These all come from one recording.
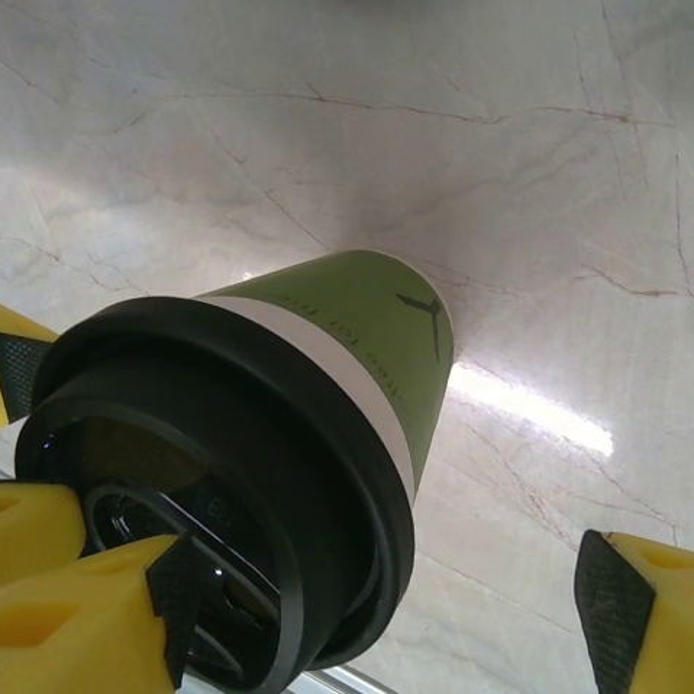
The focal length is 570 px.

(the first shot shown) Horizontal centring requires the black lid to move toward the right.
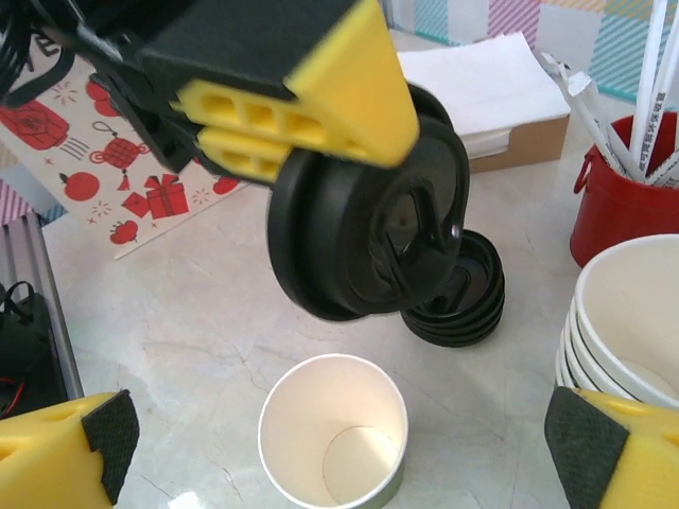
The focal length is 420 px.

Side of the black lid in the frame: right.
